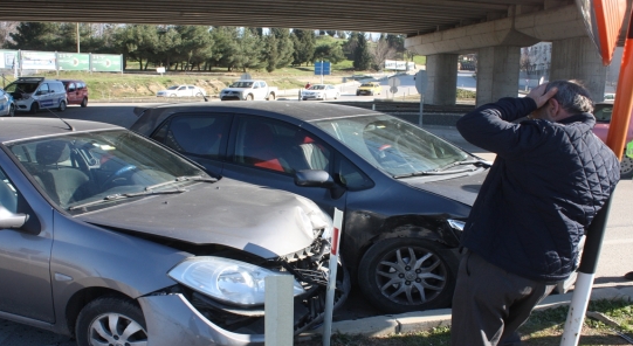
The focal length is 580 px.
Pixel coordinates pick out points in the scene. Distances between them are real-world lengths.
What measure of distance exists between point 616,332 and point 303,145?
8.98ft

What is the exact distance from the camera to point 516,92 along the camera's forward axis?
33371 millimetres

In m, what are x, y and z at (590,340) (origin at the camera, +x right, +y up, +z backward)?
(1.76, -1.08, -3.71)

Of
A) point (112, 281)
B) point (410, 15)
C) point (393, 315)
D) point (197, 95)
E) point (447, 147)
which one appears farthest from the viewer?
point (197, 95)

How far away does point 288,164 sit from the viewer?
199 inches

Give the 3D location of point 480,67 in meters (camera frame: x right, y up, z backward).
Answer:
(9.79, 6.33, -34.85)

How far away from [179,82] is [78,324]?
192 ft

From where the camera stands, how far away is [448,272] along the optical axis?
428 centimetres

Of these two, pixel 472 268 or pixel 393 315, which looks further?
pixel 393 315

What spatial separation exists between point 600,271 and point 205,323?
162 inches

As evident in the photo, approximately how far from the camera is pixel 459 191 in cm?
441

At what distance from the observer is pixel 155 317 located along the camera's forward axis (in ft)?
10.1

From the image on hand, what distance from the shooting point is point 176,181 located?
439cm

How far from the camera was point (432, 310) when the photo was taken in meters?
4.15

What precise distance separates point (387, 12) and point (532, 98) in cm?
2890

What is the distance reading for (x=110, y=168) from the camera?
4.19m

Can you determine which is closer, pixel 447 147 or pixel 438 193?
pixel 438 193

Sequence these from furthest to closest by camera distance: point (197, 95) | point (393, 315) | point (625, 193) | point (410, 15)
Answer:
point (197, 95), point (410, 15), point (625, 193), point (393, 315)

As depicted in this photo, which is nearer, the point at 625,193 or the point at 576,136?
the point at 576,136

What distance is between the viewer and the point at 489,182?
8.58ft

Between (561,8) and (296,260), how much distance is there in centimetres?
2553

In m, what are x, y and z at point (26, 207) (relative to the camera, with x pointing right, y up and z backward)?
(-1.76, -0.21, -3.54)

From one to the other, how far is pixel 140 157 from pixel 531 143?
3.10m
